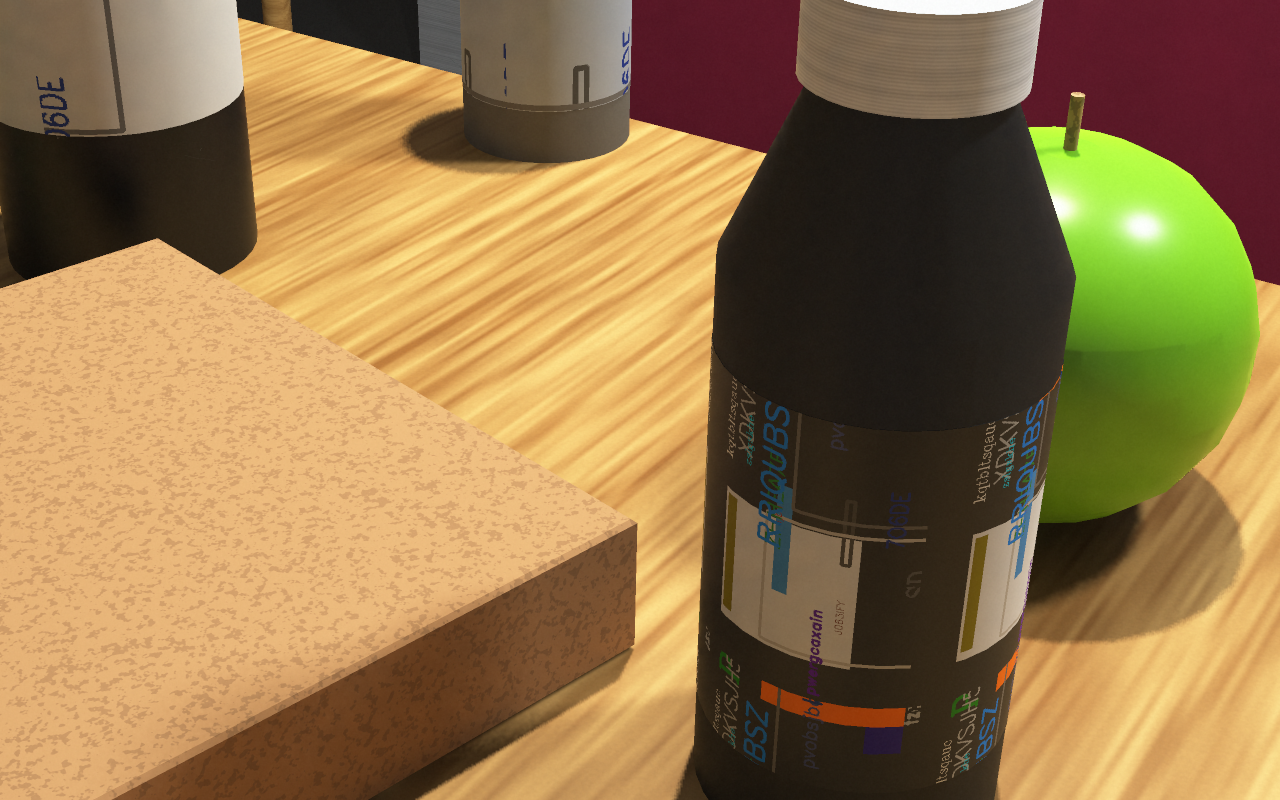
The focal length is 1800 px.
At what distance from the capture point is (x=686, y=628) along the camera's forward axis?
0.317 metres

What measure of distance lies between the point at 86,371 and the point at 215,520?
0.060m

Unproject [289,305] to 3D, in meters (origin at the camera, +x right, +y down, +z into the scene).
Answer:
(-0.082, -0.022, 0.421)

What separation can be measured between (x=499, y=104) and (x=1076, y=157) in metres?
0.211

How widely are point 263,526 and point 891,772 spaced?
10.9 centimetres

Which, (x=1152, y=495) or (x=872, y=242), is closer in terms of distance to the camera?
(x=872, y=242)

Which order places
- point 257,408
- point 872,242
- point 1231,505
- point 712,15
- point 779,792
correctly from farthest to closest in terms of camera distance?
point 712,15
point 1231,505
point 257,408
point 779,792
point 872,242

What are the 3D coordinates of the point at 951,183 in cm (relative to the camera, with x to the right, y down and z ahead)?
(3.8, -2.7, 22.1)

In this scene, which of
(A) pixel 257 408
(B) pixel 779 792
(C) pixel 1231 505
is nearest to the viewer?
(B) pixel 779 792

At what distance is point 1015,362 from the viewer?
0.750 feet

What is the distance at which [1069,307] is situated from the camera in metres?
0.236

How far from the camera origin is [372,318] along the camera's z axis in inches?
16.38

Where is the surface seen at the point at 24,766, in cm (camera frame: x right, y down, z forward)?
(-8.3, 4.9, 24.3)

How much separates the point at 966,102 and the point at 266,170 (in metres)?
0.308

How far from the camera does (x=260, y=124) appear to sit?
51.9 centimetres

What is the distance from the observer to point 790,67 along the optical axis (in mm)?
898

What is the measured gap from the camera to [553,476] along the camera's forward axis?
0.309 m

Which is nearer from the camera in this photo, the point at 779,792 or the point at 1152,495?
the point at 779,792

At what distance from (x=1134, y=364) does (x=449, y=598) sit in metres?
0.122

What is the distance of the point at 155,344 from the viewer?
0.347 m

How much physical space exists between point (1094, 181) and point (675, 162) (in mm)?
200

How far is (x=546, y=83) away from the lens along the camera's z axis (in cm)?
48.7

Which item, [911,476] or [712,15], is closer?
[911,476]
